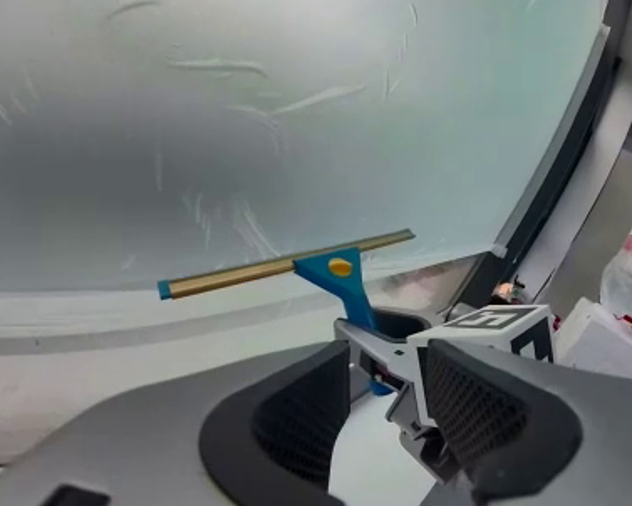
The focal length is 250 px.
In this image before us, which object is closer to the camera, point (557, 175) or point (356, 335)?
point (356, 335)

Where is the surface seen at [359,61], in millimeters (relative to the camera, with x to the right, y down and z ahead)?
(30, -168, 184)

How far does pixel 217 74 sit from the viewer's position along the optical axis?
0.15 metres

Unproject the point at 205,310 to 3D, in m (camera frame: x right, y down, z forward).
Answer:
(-0.116, 0.061, 0.268)

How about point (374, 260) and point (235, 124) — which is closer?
point (235, 124)

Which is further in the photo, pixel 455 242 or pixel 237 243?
pixel 455 242

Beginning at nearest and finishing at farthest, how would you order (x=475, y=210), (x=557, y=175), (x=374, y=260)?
(x=374, y=260) < (x=475, y=210) < (x=557, y=175)

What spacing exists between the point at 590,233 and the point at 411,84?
2027 millimetres

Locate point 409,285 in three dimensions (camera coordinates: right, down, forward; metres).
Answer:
(0.443, 0.166, 1.161)

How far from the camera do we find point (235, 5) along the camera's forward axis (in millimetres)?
121

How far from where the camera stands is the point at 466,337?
0.401 feet

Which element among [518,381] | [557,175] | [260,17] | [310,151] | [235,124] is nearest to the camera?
[518,381]

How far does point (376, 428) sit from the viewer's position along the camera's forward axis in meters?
0.58

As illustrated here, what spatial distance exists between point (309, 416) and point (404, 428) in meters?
0.14

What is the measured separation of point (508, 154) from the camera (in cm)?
48.8

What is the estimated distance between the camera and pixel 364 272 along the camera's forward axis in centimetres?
40.5

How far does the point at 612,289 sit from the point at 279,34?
104.4cm

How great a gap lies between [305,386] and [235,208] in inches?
6.95

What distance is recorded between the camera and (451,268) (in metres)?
1.10

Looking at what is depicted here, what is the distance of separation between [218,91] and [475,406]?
0.22 metres

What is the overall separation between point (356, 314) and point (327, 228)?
10.3 centimetres

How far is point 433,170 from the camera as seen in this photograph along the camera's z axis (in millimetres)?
343

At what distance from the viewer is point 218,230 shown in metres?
0.23
